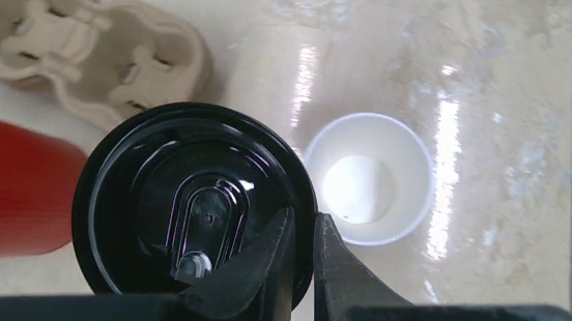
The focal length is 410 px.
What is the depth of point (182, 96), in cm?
30.5
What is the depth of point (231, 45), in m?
0.382
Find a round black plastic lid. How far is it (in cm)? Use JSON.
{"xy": [191, 205], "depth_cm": 16.1}
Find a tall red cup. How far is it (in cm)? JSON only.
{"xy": [25, 184], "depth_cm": 27.3}
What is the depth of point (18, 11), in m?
0.352
